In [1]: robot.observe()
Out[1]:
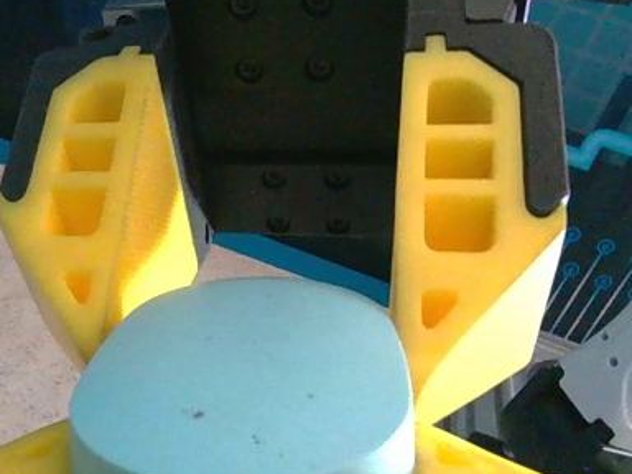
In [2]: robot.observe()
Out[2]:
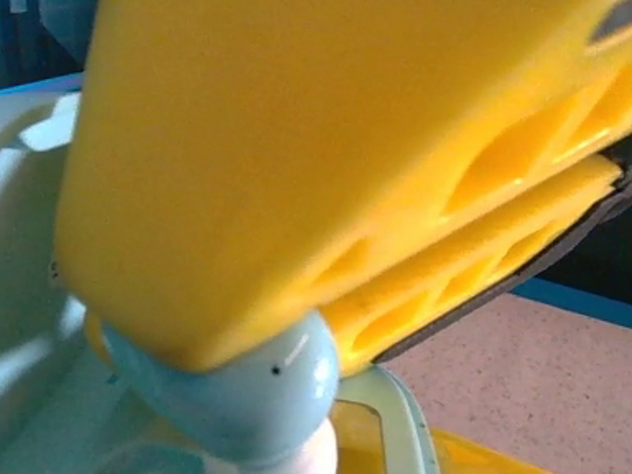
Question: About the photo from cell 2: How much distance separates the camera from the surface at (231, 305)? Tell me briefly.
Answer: The camera is 4.1 centimeters from the surface at (231, 305).

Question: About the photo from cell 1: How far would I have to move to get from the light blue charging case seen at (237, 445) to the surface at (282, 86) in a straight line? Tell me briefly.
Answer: About 10.1 centimeters apart.

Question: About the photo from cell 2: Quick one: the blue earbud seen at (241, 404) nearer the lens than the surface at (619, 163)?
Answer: yes

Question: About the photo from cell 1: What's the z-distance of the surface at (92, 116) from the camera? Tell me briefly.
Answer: Approximately 12.0 centimeters.

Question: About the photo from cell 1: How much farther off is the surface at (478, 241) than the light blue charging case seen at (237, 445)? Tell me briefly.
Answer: Something like 4.4 centimeters.

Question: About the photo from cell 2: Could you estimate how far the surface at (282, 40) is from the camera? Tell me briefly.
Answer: Roughly 3.7 centimeters from the viewpoint.

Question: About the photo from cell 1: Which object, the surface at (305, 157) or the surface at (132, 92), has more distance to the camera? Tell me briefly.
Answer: Farther: the surface at (305, 157)

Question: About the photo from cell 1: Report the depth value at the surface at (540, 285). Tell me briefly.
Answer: About 10.1 centimeters from the camera.

